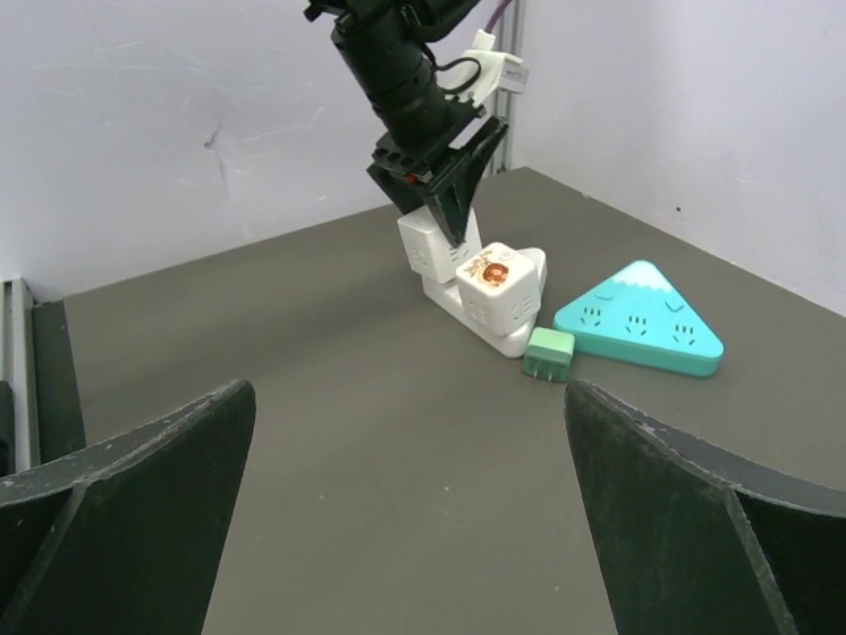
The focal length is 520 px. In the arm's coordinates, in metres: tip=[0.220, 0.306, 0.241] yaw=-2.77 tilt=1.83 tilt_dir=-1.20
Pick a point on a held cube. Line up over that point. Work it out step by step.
Held cube: pixel (426, 245)
Going straight down, the gripper lands: below the image
Gap right in the image: about 0.011 m
Gap up in the image: about 0.345 m
Image right, in the arm's axes = (cos(yaw), sin(yaw)) = (cos(-2.77), sin(-2.77)) = (-0.932, -0.363)
Image up, in the arm's axes = (-sin(yaw), cos(yaw)) = (0.363, -0.932)
Move = gap right * image right + gap up * image up = 0.011 * (-0.932, -0.363) + 0.345 * (0.363, -0.932) = (0.115, -0.326) m
Goal = tip + move = (0.220, 0.306) + (0.115, -0.326) = (0.335, -0.020) m
Length of the move = sqrt(0.115^2 + (-0.326)^2) = 0.346 m
Lined up before the move (within 0.02 m)? 0.346 >= 0.02, so no
